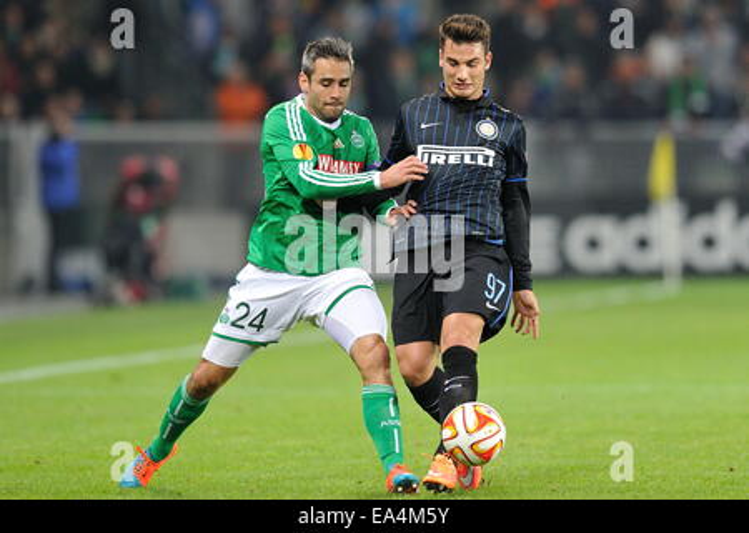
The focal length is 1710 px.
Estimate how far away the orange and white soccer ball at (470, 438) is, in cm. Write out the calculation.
Endpoints: (441, 434), (506, 434)
Physical span ≈ 30.4 cm
Span in the image = 506 − 441 = 65 px
Depth = focal length × physical span ÷ span in the image = 1710 × 30.4 ÷ 65 = 799.8 cm
